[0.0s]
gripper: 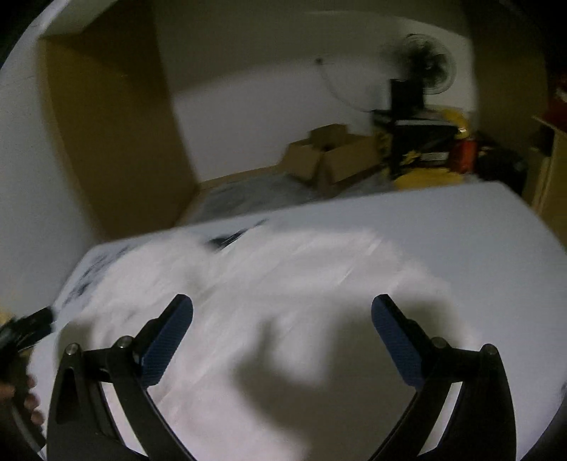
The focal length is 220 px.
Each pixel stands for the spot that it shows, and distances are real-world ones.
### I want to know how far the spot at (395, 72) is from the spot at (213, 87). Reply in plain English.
Somewhere around 1375 millimetres.

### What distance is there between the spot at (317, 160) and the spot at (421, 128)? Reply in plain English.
Around 735 millimetres.

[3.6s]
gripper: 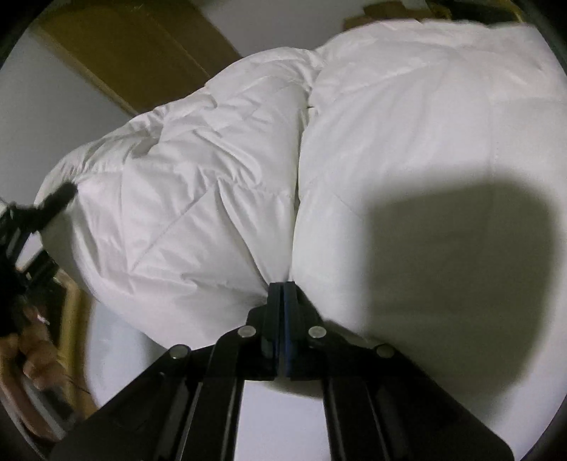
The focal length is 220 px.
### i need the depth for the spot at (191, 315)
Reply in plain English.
About 114 millimetres from the camera.

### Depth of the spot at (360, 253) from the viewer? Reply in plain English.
The camera is 94 millimetres from the spot at (360, 253).

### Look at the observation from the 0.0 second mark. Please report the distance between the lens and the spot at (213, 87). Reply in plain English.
The depth is 1258 millimetres.

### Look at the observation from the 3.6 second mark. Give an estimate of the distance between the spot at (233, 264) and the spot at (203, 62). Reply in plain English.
Around 1266 millimetres, point to point.

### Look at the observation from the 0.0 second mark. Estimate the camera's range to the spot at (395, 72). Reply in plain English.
Somewhere near 1120 millimetres.

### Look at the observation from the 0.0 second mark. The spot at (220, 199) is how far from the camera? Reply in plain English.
Close to 1397 millimetres.

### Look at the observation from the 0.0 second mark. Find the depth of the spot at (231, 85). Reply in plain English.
It's 1256 millimetres away.

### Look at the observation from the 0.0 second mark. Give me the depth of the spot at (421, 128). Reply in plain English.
Looks like 1018 millimetres.

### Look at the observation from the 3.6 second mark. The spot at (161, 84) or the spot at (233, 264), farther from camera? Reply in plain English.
My answer is the spot at (161, 84).

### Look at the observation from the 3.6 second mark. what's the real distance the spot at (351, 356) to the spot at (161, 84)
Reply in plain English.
It's about 1031 millimetres.

